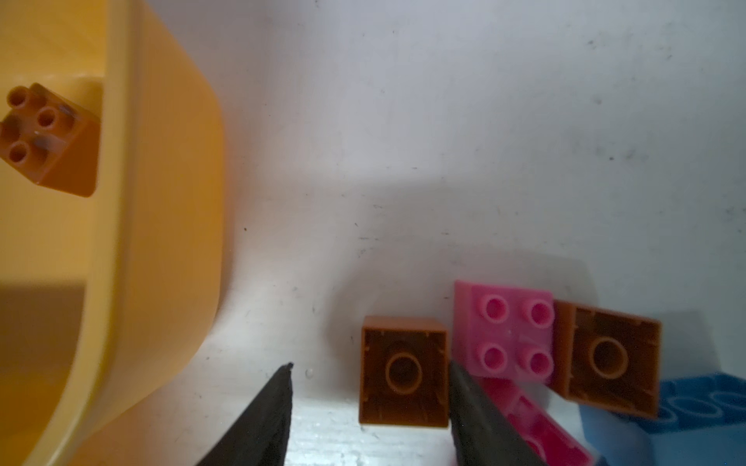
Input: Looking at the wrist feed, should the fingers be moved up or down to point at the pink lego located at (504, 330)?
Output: Up, toward the pink lego located at (504, 330).
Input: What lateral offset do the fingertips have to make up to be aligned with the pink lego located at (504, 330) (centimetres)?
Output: Maybe 5.0cm to the right.
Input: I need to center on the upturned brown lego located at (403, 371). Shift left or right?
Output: Should be right.
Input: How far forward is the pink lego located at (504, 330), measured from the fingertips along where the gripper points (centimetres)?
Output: The pink lego located at (504, 330) is 1.1cm ahead.
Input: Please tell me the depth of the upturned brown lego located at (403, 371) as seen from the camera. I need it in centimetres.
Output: 10.1cm, roughly.
